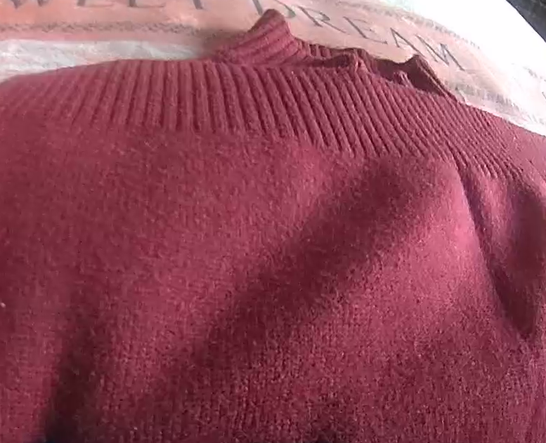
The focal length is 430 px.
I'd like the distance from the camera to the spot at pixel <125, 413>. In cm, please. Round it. 10
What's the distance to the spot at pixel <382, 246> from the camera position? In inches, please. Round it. 6
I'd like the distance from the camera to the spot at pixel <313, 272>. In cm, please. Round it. 14
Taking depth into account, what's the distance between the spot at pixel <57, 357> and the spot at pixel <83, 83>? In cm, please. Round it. 12
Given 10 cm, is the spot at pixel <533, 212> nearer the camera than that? No
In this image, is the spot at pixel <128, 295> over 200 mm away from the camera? No
